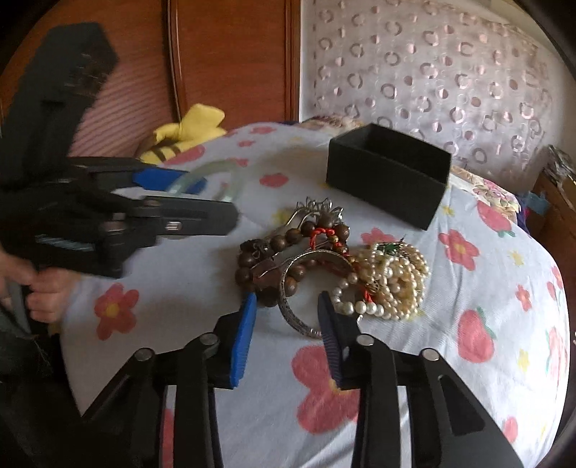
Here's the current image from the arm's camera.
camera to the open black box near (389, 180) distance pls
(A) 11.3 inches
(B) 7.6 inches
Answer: B
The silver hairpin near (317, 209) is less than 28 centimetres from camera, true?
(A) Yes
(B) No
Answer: A
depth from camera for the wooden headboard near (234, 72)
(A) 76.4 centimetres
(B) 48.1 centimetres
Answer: A
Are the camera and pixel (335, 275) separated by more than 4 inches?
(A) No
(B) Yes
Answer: B
